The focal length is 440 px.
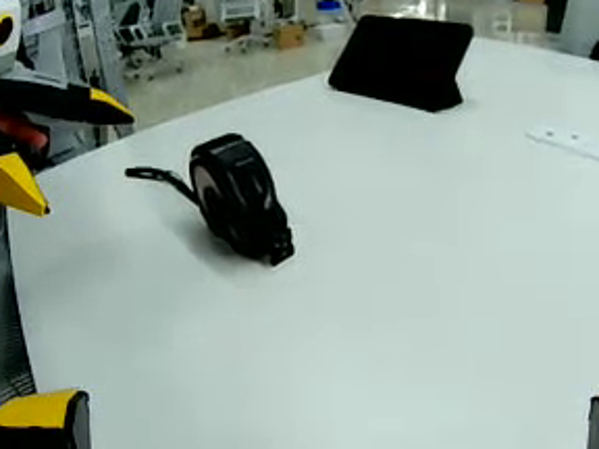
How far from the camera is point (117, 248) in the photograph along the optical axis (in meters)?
0.384

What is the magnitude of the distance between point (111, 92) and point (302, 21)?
3.938 metres

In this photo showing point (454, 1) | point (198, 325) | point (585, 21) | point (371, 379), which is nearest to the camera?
point (371, 379)

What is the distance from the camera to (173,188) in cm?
47.2

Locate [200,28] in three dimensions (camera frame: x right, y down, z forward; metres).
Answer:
(-1.171, -2.212, 4.600)

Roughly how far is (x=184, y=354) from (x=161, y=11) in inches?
186.89

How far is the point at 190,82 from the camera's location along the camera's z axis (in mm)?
3485

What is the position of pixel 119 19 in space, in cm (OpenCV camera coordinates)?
(-204.4, -219.8, 421.3)

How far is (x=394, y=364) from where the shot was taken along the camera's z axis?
0.250 metres

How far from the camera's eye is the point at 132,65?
412.3 centimetres

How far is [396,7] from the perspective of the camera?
14.553ft

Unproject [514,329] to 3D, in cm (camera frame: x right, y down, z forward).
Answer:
(13.7, 7.1, 25.5)

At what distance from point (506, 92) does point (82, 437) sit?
0.731m

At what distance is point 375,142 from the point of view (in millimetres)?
515

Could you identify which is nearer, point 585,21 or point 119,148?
point 119,148

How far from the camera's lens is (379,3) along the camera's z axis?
4.631 meters

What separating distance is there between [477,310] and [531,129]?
0.351 meters

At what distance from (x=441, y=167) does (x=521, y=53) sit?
0.682m

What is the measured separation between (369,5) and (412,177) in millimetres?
4908

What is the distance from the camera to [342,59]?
0.724 meters

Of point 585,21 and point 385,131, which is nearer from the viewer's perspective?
point 385,131

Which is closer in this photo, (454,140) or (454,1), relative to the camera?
(454,140)

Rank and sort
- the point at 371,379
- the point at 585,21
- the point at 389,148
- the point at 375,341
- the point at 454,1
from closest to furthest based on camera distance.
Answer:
1. the point at 371,379
2. the point at 375,341
3. the point at 389,148
4. the point at 585,21
5. the point at 454,1
